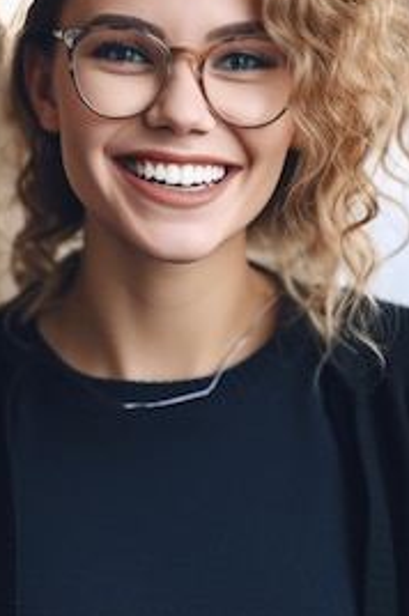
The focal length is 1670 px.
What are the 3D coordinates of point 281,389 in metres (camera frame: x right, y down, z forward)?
(0.07, 0.07, 1.42)

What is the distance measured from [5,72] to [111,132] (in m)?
0.24

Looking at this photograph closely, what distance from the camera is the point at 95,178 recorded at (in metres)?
1.31

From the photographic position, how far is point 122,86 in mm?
1292

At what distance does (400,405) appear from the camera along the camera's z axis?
1376 mm

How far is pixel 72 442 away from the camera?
1.37 metres

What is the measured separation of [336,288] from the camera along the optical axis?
4.76ft

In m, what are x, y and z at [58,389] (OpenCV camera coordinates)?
(-0.12, 0.07, 1.40)

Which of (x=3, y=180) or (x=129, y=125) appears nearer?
(x=129, y=125)

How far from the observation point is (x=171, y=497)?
1343 millimetres

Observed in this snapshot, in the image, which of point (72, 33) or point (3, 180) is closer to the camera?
point (72, 33)

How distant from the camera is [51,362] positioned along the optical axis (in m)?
1.42

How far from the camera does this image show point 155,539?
1324 millimetres

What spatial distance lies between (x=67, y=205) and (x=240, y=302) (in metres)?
0.19

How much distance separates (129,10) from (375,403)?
0.38m

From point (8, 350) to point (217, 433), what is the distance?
19 cm

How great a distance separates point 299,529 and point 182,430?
0.13 metres

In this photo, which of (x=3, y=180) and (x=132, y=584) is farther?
(x=3, y=180)

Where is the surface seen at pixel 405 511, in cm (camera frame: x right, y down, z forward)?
(16, 16, 134)

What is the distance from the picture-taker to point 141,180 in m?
1.30

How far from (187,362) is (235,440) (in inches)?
3.2
